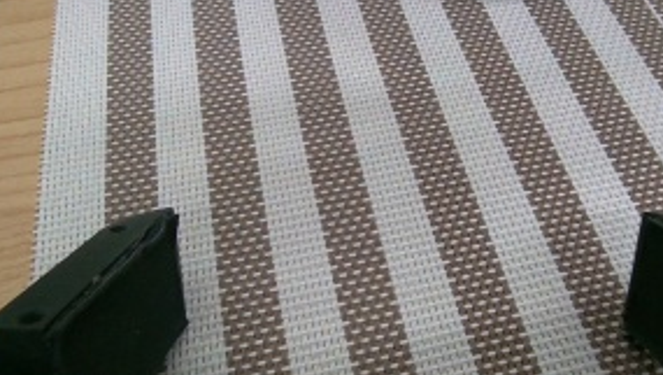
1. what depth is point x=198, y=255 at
4.2 in
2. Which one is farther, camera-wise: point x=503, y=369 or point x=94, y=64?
point x=94, y=64
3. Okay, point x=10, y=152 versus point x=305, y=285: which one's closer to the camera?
point x=305, y=285
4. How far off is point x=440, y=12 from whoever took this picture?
5.5 in
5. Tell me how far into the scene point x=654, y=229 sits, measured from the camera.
3.0 in
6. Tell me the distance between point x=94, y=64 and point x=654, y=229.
5.2 in
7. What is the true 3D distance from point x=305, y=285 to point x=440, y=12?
3.4 in
